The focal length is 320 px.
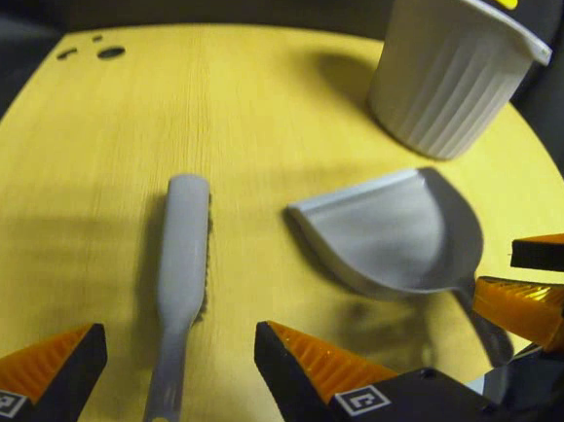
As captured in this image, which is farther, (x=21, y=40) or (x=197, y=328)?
(x=21, y=40)

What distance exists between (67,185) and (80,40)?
48.8 cm

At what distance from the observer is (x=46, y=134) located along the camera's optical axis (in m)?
0.315

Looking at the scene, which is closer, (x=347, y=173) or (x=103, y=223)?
(x=103, y=223)

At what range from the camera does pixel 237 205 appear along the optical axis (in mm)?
316

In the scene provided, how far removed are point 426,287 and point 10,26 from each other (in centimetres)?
83.6

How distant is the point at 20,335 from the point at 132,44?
606 mm

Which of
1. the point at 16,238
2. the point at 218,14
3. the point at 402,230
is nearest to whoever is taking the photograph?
the point at 16,238

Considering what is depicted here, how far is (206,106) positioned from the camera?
0.398 metres

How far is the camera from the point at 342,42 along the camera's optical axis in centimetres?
62.8

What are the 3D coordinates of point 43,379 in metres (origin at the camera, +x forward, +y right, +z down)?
(0.068, -0.073, 0.070)

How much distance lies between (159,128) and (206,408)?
357 mm

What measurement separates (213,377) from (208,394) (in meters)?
0.017

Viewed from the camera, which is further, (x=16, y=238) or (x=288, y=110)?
(x=288, y=110)

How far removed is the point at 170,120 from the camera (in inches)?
14.58

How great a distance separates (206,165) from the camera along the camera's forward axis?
33.6 cm

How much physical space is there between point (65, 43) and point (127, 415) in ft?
2.538

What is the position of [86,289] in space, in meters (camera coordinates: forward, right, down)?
(0.228, -0.167, 0.084)

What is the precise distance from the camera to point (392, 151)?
42.2cm

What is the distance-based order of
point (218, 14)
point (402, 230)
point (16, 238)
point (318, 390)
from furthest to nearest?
point (218, 14), point (402, 230), point (16, 238), point (318, 390)

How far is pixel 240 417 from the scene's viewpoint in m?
0.203

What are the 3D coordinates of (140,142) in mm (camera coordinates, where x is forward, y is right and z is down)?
(338, -167, -95)

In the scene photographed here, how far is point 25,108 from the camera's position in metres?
0.336
